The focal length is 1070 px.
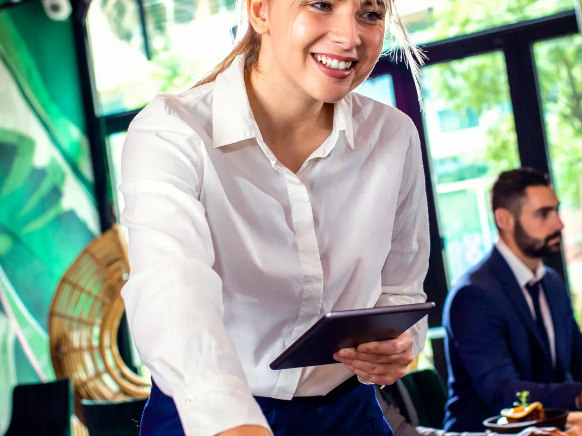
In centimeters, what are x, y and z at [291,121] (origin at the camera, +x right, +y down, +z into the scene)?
(0, -16, 177)

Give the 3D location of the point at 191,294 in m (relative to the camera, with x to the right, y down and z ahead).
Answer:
(-0.11, 0.08, 1.16)

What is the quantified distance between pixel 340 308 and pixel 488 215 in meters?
5.51

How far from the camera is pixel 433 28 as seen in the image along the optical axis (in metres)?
7.35

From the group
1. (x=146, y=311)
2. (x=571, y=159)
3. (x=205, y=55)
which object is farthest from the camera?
(x=205, y=55)

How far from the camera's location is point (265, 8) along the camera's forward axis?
174 cm

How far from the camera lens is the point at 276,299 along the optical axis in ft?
5.58

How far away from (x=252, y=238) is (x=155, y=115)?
0.82 ft

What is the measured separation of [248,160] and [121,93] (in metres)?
7.28

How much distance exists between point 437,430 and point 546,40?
463 centimetres

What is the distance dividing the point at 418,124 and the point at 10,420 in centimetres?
324

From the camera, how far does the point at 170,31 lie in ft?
27.5

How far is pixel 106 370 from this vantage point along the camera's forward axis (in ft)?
24.6

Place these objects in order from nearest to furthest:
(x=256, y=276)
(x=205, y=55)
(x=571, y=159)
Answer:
1. (x=256, y=276)
2. (x=571, y=159)
3. (x=205, y=55)

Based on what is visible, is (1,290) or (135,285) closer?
(135,285)

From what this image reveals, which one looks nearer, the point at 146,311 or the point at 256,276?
the point at 146,311

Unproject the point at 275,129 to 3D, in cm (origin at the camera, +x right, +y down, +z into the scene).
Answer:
(-2, -15, 176)

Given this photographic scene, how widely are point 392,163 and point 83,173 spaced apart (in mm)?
7190

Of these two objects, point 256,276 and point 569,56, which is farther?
point 569,56

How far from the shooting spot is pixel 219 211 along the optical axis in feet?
5.32

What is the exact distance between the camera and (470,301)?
349cm

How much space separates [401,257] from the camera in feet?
6.35

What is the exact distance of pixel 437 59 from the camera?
733 cm
